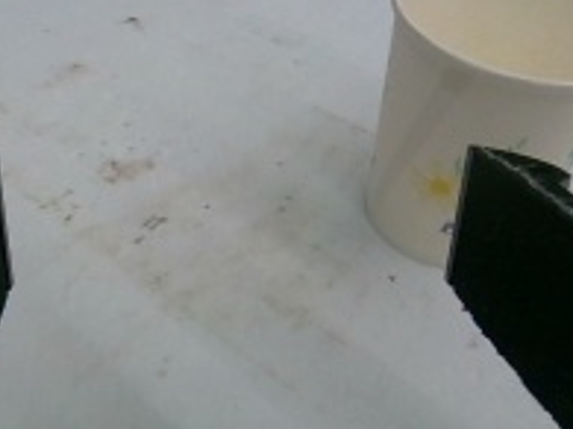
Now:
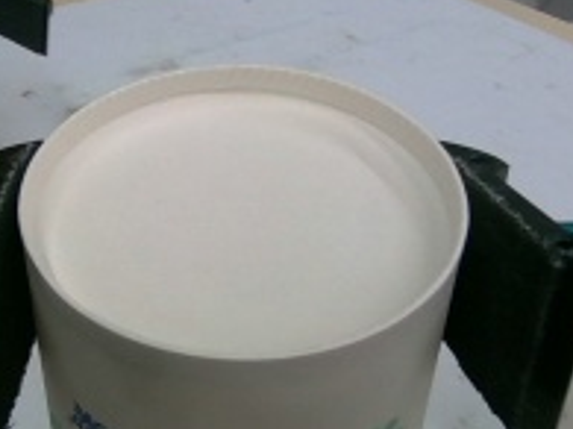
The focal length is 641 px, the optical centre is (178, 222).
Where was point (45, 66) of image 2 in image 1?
out of view
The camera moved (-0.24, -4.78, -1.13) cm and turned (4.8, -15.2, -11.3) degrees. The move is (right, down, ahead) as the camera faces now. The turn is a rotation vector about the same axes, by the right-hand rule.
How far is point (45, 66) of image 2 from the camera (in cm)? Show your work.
Same point in image 1: out of view, so can't triangulate
Depth by eye ≈ 44.9 cm
